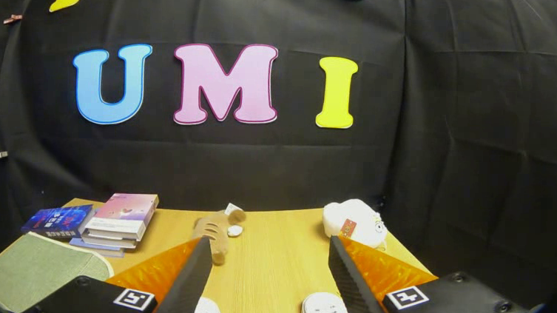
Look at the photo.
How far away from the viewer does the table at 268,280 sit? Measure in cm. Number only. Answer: 47.8
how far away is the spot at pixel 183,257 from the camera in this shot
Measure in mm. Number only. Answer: 114
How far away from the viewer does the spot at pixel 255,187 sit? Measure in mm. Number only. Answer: 892
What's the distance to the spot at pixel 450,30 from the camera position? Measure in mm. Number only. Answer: 605
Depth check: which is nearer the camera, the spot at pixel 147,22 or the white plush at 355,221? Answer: white plush at 355,221
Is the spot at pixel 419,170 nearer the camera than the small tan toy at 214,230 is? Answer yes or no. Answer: No
